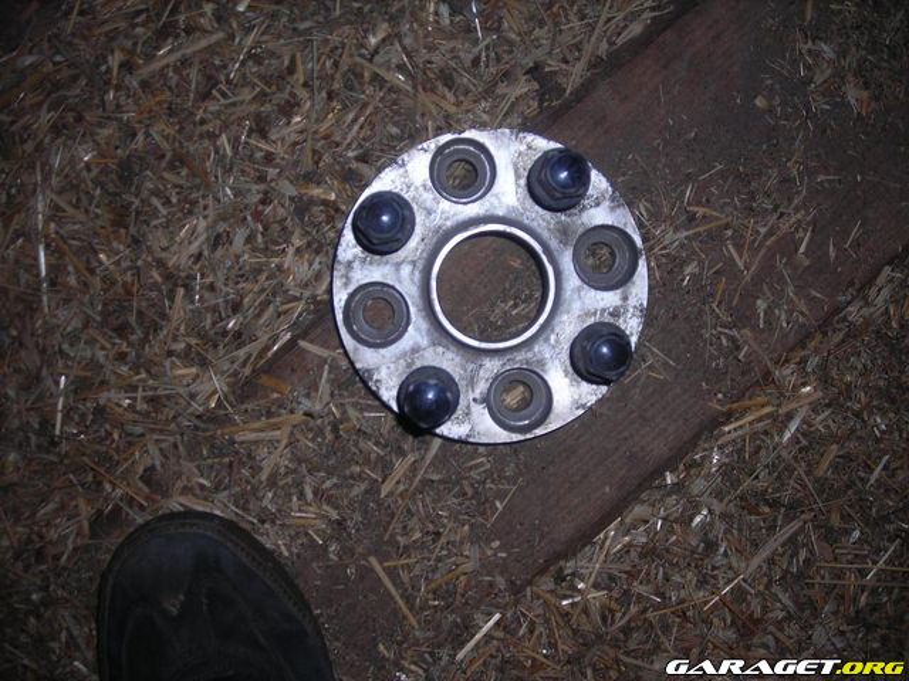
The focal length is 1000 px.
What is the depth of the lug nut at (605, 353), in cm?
43.2
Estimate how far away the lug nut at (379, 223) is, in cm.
42.7
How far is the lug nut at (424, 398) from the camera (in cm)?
42.9
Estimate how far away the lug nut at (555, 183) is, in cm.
42.9
